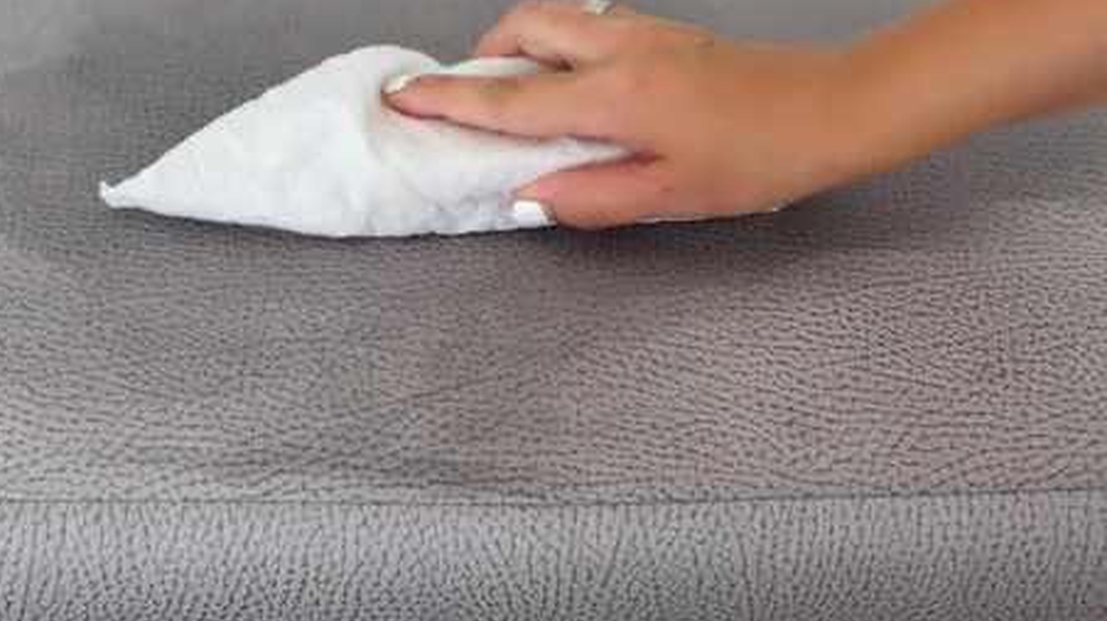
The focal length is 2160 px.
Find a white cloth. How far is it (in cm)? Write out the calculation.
Location: (352, 160)
Endpoints: (101, 190), (617, 146)
Span in pixels = sqrt((617 - 101)^2 + (190 - 146)^2) = 518 px
Real span: about 17.0 cm
Depth = focal length * real span / span in pixels = 2160 * 17.0 / 518 = 70.9 cm
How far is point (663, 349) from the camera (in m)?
0.684
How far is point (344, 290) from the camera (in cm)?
70.2
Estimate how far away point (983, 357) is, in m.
0.682
